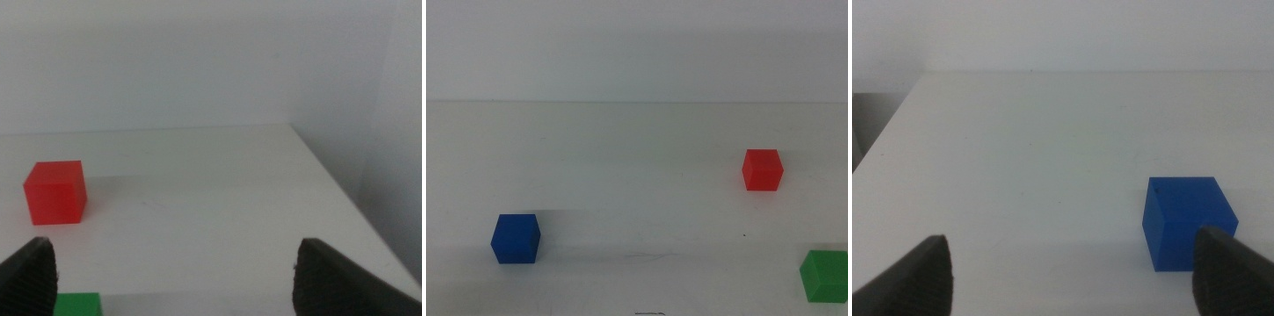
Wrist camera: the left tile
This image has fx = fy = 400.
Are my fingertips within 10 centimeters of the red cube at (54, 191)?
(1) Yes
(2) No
2
